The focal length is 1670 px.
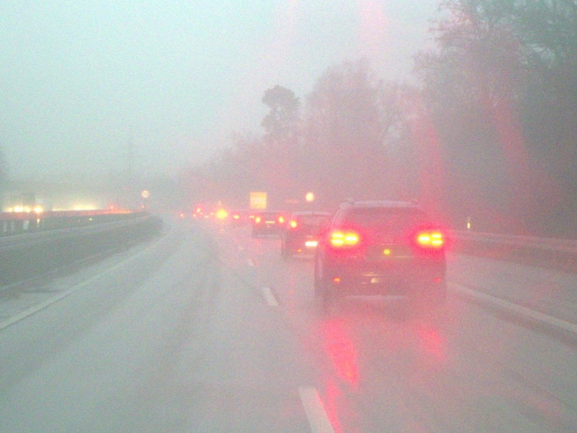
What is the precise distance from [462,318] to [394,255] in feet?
4.23

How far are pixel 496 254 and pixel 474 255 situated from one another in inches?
12.3

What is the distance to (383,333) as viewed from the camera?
922 inches

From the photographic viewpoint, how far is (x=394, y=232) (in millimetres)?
23381

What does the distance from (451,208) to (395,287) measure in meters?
1.35

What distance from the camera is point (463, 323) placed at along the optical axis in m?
23.4

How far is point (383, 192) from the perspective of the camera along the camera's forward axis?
23509 mm

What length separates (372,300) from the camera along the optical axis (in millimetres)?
23318

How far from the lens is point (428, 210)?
77.0ft

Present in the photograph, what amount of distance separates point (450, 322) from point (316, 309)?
190 centimetres

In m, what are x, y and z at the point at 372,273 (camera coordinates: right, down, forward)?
(1.18, 0.79, 23.42)

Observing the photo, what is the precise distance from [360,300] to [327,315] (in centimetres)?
52

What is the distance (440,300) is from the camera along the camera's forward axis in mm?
23330

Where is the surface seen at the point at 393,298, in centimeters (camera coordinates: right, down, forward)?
(148, 115, 2340)

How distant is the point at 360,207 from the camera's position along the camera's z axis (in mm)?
23454

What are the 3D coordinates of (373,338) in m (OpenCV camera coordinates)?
(1.20, 1.70, 23.40)

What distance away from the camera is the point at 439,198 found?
2337cm

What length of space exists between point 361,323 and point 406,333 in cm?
65
